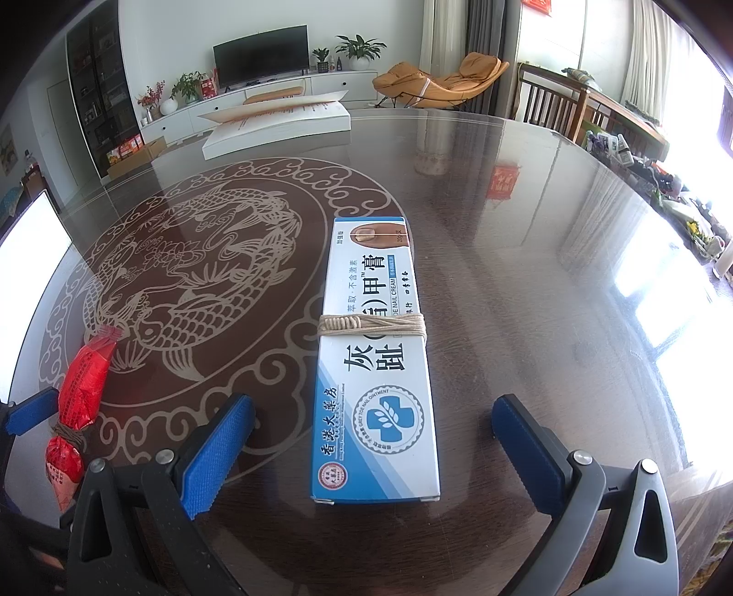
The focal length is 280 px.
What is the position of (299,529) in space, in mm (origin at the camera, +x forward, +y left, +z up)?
(84, 28, -83)

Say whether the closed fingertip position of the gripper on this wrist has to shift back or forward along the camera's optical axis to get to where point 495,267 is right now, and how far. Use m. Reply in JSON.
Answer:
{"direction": "forward", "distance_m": 0.036}

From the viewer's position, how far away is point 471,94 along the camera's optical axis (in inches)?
56.45

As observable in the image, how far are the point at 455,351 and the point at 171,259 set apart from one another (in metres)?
0.208

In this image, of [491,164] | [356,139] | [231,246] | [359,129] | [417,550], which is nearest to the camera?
[417,550]

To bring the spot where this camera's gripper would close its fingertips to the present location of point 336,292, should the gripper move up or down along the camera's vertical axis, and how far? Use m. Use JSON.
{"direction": "up", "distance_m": 0.046}

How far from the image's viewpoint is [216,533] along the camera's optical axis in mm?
78

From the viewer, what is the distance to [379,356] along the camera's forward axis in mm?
103

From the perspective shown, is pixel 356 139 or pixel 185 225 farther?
pixel 356 139

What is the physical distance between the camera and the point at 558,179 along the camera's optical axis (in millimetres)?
263

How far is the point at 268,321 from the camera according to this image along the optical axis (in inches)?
5.55

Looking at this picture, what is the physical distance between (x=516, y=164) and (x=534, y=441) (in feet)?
1.061

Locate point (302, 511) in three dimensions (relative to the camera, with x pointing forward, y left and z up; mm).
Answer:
(88, 26, -76)

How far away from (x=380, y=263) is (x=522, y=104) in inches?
94.17

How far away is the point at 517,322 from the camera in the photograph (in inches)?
5.52

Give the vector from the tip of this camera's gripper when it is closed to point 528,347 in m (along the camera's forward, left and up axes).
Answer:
(0.002, -0.081, 0.019)

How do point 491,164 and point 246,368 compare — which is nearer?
point 246,368

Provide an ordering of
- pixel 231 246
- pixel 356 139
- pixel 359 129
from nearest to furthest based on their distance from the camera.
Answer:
pixel 231 246 → pixel 356 139 → pixel 359 129

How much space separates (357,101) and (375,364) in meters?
2.827

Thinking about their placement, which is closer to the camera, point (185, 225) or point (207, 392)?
point (207, 392)

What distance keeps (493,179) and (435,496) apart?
274mm

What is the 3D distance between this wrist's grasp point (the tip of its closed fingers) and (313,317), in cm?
4.8

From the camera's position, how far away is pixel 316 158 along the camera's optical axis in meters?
0.263

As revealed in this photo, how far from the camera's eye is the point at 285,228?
0.614ft

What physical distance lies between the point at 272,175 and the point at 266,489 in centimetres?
26.2

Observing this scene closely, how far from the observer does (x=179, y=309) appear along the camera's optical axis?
0.146m

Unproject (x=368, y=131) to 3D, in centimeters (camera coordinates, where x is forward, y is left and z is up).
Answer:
(31.7, 0.3, 24.2)
